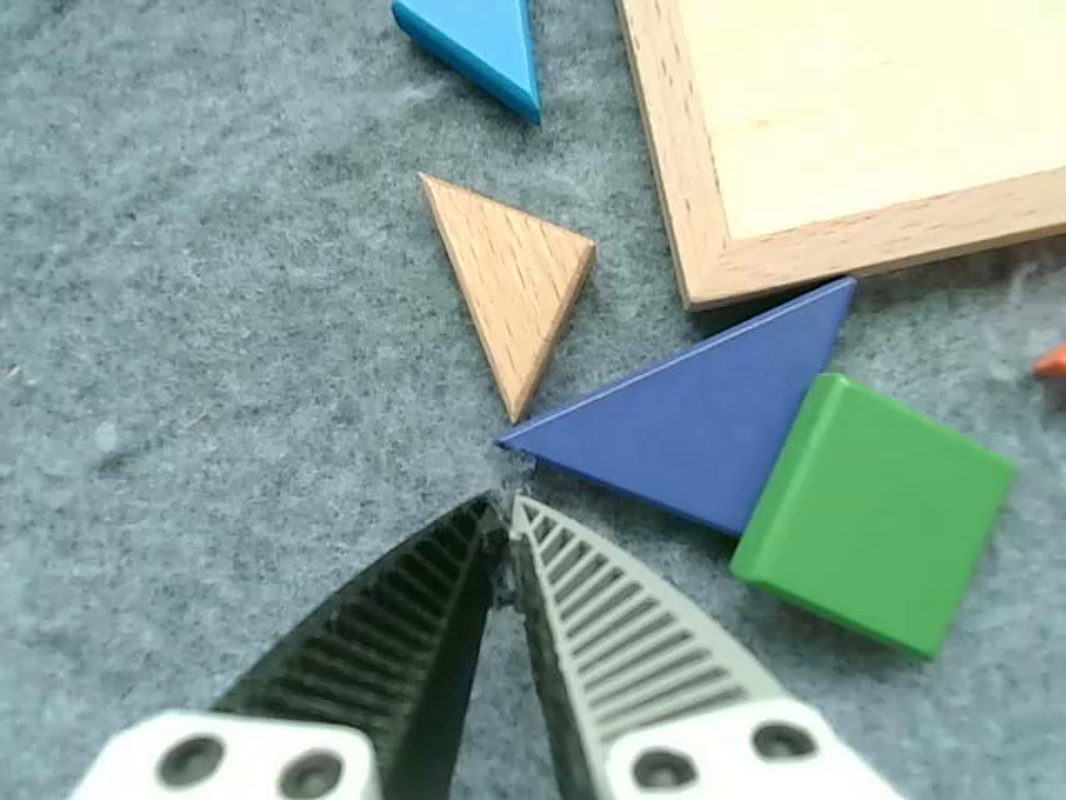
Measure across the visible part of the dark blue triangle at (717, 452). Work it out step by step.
Physical span: about 2.9 cm
Opposite edges: (674, 356), (748, 519)
Span in the image = sqrt((748 - 674)^2 + (519 - 356)^2) = 179 px
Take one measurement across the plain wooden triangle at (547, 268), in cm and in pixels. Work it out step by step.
Physical span: about 2.5 cm
Opposite edges: (464, 299), (595, 251)
Span in the image = sqrt((595 - 464)^2 + (299 - 251)^2) = 140 px
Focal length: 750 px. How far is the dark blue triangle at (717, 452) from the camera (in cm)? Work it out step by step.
Depth = focal length * physical span / span in the image = 750 * 2.9 / 179 = 12.2 cm
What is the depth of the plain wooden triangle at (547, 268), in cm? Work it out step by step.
Depth = focal length * physical span / span in the image = 750 * 2.5 / 140 = 13.4 cm
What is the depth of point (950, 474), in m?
0.12
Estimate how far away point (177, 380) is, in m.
0.14
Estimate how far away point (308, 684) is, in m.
0.09
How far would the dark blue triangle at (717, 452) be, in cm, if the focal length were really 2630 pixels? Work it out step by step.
Depth = focal length * physical span / span in the image = 2630 * 2.9 / 179 = 42.6 cm
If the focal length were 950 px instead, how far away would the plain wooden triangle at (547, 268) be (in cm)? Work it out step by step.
Depth = focal length * physical span / span in the image = 950 * 2.5 / 140 = 17.0 cm
